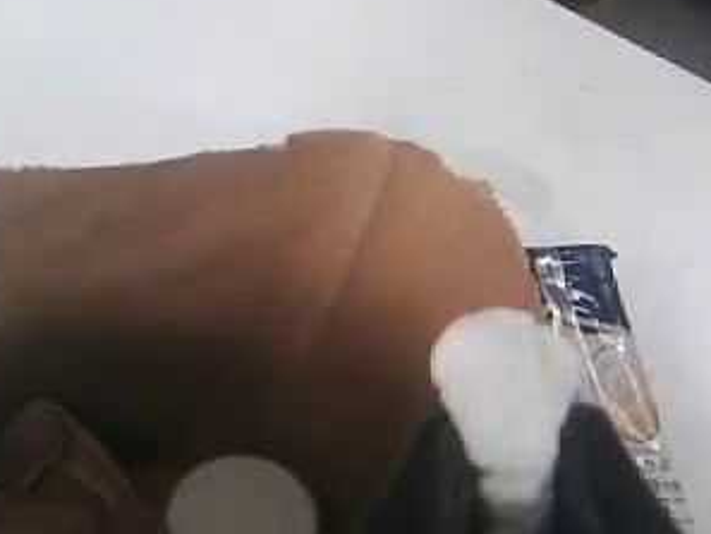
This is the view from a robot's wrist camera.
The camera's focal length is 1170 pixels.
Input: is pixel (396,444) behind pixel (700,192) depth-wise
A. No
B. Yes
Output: A
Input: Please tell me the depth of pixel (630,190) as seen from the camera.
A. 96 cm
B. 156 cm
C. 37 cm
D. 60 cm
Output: D
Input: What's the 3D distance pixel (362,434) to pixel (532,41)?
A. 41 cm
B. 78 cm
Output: A
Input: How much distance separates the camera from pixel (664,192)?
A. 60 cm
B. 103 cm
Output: A
